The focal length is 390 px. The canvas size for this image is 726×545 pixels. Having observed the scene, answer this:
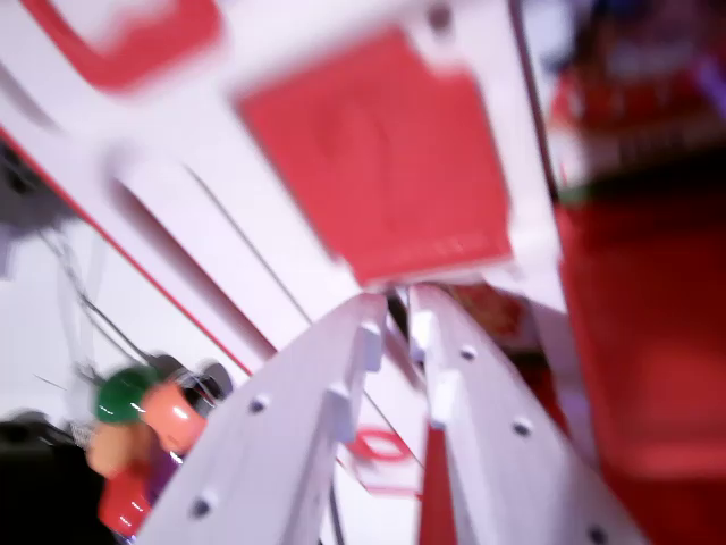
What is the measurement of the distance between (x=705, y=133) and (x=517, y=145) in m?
0.021

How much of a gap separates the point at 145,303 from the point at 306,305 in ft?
0.549

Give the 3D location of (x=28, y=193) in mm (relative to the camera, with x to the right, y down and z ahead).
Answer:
(-233, -45, 272)

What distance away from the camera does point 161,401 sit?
0.549 feet

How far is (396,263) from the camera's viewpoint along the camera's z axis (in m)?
0.065

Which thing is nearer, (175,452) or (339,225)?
(339,225)

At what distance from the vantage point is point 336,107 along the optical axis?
1.98 inches

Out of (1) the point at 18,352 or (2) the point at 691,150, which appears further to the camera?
(1) the point at 18,352

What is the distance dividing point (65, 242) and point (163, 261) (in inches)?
8.95

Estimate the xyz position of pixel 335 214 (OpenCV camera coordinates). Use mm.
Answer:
(-5, -7, 61)

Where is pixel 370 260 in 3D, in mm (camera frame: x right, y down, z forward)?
(1, 0, 66)

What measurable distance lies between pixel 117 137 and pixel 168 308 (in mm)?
159

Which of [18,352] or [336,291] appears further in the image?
[18,352]

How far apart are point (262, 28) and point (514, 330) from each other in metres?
0.064

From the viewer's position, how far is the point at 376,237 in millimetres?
63

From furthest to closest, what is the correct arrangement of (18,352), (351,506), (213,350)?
(18,352), (213,350), (351,506)

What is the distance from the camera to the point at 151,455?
0.611 ft

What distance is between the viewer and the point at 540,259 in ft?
0.188

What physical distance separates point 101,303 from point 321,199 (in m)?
0.222

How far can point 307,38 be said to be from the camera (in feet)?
0.150

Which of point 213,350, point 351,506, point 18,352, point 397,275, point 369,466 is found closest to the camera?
point 397,275

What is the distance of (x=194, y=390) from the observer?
0.550ft

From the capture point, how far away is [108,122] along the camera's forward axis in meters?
0.059
